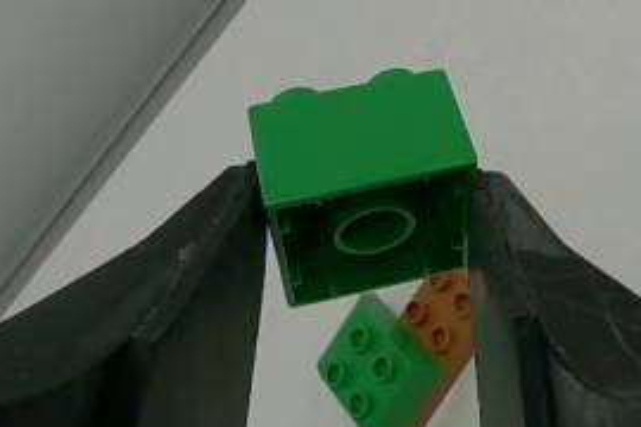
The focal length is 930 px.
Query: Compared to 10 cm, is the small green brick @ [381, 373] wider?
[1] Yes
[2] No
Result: [2] No
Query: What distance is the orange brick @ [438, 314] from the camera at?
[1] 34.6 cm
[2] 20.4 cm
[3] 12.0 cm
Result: [1] 34.6 cm
